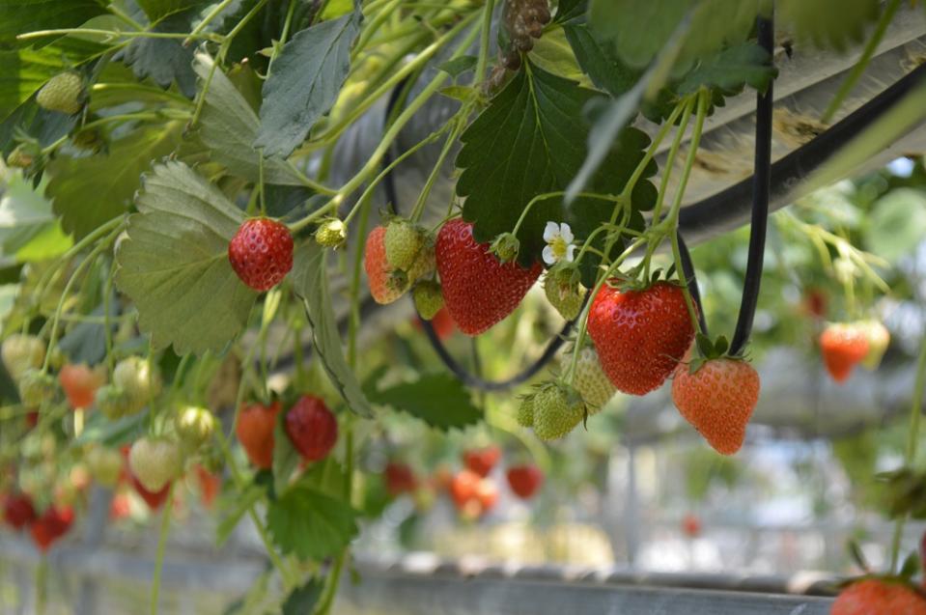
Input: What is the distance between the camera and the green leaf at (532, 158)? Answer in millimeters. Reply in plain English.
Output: Its depth is about 617 millimetres.
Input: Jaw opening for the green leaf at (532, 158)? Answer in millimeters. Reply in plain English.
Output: Just about 64 millimetres.
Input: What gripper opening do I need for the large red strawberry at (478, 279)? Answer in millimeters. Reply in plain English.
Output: About 37 millimetres, judging by the image.
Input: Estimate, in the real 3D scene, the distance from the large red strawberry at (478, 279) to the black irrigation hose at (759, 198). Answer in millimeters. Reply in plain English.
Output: It comes to 119 millimetres.
